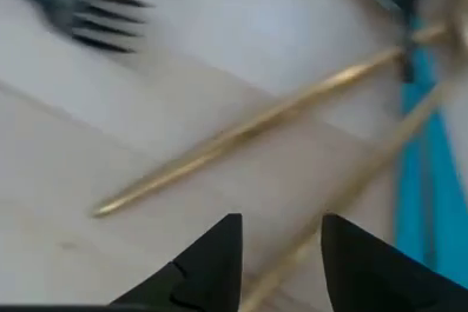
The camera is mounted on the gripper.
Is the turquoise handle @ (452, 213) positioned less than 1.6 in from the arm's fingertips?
No.

